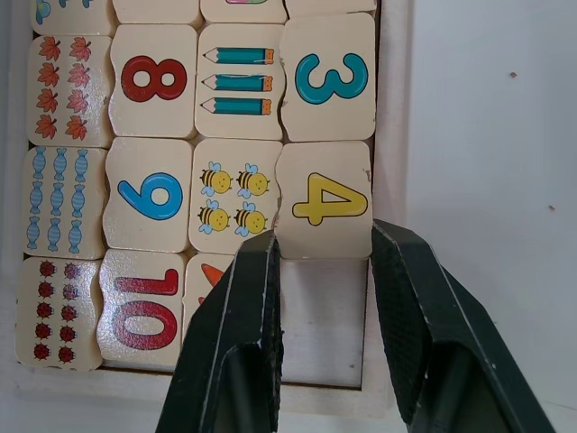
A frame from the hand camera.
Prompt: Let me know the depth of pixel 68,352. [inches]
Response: 4.5 inches.

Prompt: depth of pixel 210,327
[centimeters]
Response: 6.4 centimeters.

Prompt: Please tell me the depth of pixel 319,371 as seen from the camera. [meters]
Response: 0.111 meters.

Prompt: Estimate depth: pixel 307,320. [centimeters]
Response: 11.0 centimeters.

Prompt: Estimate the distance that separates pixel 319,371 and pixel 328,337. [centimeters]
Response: 1.1 centimeters.

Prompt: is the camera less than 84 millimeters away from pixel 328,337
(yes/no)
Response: No.

